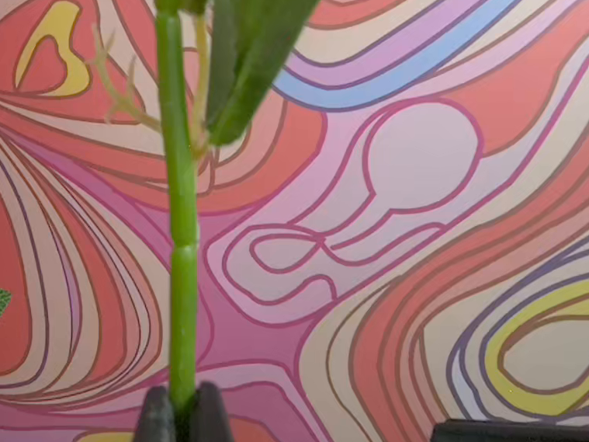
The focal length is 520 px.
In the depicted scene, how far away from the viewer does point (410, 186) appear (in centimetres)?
48.0

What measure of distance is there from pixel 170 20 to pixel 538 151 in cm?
44.0

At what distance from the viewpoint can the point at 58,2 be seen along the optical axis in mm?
473

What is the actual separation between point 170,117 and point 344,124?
399 millimetres

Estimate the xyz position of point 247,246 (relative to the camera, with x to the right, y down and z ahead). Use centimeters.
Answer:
(-4.8, 2.1, 50.4)

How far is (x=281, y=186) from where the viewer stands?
489 millimetres

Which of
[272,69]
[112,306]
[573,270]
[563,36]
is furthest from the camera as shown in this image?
[112,306]

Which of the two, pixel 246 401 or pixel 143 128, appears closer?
pixel 143 128

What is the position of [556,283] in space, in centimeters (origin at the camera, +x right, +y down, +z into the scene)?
(19.8, 4.0, 48.9)

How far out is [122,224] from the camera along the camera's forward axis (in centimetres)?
51.3

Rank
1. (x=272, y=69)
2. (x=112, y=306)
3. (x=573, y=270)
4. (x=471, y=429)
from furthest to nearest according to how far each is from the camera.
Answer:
1. (x=112, y=306)
2. (x=573, y=270)
3. (x=471, y=429)
4. (x=272, y=69)

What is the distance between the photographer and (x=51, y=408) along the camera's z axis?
56.7 cm

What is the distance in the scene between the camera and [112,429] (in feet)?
1.843

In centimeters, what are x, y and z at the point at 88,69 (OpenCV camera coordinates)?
(-20.9, -14.2, 48.4)

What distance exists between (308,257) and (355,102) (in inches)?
5.37

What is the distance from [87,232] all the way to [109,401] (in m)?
0.168

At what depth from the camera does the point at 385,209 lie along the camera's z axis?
19.13 inches

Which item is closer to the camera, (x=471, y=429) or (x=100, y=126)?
(x=471, y=429)

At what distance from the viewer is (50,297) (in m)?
0.539

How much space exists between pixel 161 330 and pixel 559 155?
1.235 feet

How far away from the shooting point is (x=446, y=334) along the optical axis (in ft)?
1.654

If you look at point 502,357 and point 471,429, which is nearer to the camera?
point 471,429

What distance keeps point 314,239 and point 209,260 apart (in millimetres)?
102
